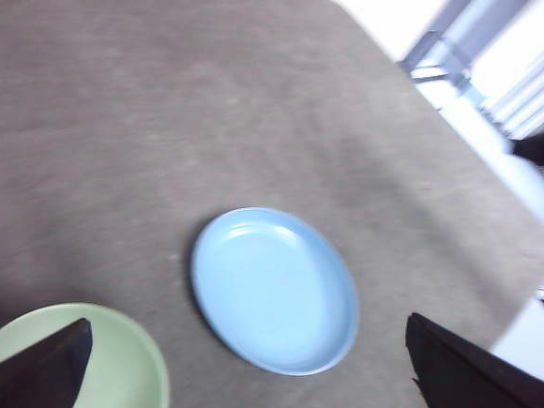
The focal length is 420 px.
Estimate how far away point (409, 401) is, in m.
0.488
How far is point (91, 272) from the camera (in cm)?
41.4
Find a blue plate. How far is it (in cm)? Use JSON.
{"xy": [274, 288], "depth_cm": 49.1}
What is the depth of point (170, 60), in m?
0.649
